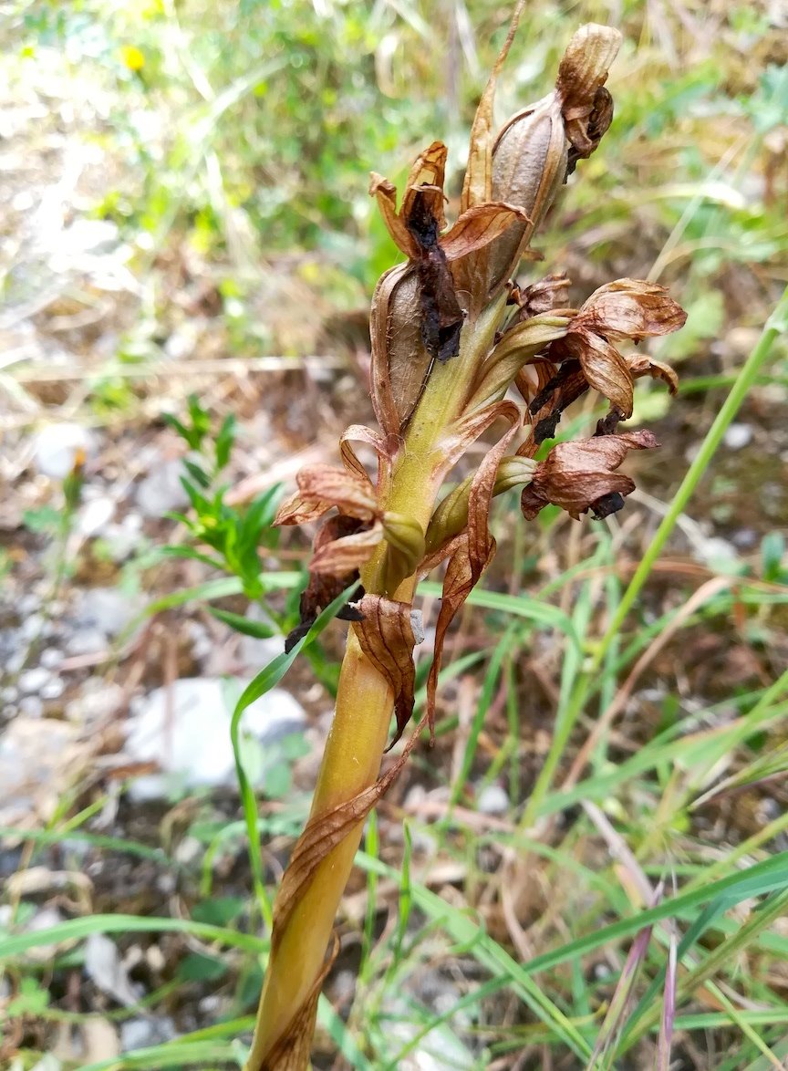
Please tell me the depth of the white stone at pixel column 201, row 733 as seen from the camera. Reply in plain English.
From the lens, the white stone at pixel column 201, row 733 is about 0.272 m away.
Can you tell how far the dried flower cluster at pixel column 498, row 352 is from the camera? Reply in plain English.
The depth of the dried flower cluster at pixel column 498, row 352 is 0.117 m.
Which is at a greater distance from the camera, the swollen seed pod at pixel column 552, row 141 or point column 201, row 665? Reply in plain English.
As for the swollen seed pod at pixel column 552, row 141 and point column 201, row 665, the farther away is point column 201, row 665.
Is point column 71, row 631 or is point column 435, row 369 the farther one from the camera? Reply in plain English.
In terms of distance to the camera, between point column 71, row 631 and point column 435, row 369 the larger belongs to point column 71, row 631.
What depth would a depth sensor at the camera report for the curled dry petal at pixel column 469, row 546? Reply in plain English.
The camera sees the curled dry petal at pixel column 469, row 546 at a depth of 0.112 m.
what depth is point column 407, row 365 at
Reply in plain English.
In this image, the depth of point column 407, row 365 is roughly 0.118 m.
